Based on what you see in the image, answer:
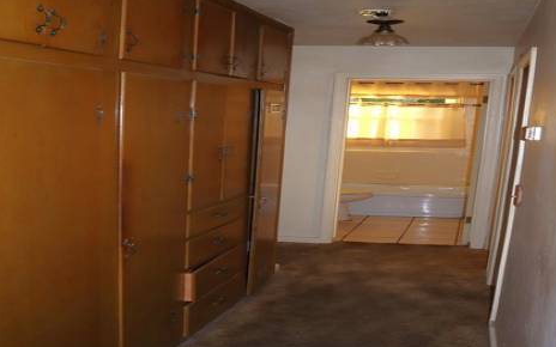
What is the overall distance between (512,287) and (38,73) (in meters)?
2.58

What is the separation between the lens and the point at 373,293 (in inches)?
178

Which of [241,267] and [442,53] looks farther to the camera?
[442,53]

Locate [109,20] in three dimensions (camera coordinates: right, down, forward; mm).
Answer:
(-794, -722, 2376)

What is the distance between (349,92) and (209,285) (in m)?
3.22

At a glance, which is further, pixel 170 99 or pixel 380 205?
pixel 380 205

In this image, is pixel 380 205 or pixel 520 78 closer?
pixel 520 78

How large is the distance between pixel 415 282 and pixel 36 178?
12.2 feet

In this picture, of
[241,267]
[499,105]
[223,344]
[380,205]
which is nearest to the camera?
[223,344]

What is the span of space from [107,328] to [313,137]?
3.81 metres

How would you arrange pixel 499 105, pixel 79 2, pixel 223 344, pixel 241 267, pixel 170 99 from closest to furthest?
1. pixel 79 2
2. pixel 170 99
3. pixel 223 344
4. pixel 241 267
5. pixel 499 105

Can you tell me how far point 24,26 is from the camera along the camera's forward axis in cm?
194

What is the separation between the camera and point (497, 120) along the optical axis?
222 inches

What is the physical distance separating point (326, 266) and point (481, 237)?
205cm

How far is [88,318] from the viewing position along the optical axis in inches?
98.6

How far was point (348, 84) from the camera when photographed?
19.5 ft

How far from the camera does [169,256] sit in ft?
10.2

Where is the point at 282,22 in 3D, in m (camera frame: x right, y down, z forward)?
(0.04, -1.34, 4.43)

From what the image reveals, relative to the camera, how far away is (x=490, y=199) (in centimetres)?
580

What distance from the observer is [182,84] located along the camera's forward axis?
3.04m

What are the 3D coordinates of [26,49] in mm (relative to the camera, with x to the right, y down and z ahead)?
(-971, -481, 1956)

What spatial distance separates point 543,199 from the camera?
2013 millimetres

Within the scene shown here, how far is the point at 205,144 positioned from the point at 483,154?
12.2ft
